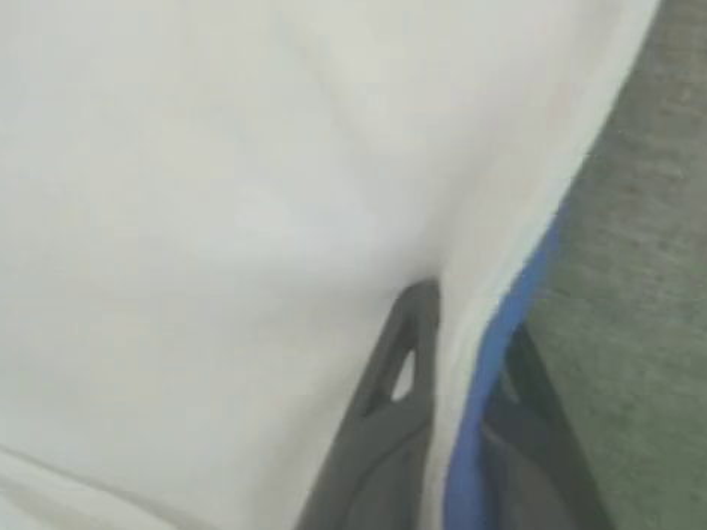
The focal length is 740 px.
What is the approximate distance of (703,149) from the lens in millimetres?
94

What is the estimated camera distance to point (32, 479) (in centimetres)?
16.5

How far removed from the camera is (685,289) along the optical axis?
0.096 m

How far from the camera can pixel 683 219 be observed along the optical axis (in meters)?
0.096
